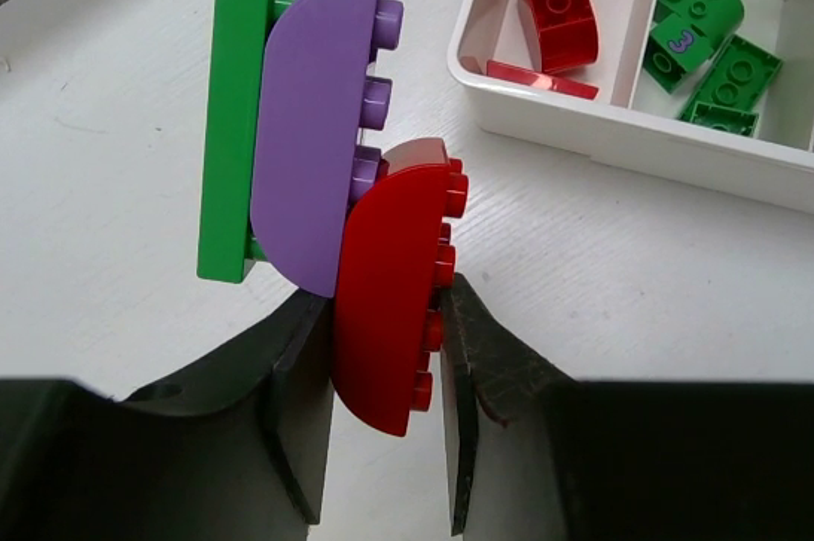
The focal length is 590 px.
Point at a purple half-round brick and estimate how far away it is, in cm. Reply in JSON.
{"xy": [319, 91], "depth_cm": 10.9}
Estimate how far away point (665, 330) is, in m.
0.331
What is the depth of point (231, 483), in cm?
6.1
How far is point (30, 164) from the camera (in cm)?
38.6
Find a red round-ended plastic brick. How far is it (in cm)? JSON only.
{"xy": [398, 254], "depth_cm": 11.9}
